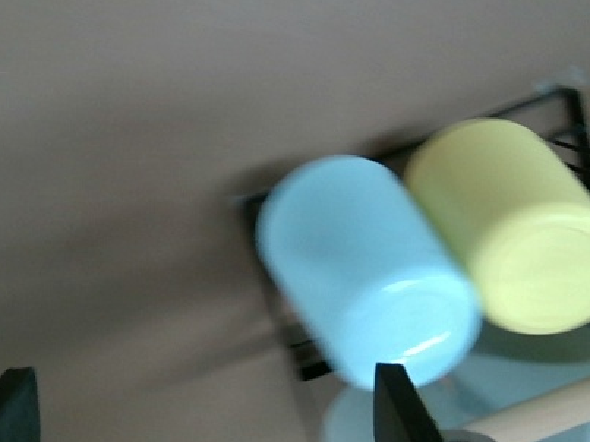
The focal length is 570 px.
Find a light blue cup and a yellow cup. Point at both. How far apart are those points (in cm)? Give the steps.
Light blue cup: at (349, 249), depth ≈ 22.7 cm
Yellow cup: at (540, 251), depth ≈ 20.7 cm
Offset in the image plane ≈ 6.7 cm
Depth offset = 22.7 − 20.7 = 2.0 cm
Straight-line distance = √(offset in the image plane² + depth offset²) = √(6.7² + 2.0²) = 7.0 cm
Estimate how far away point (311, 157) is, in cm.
35.4
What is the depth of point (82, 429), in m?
0.379
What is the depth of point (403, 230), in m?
0.230
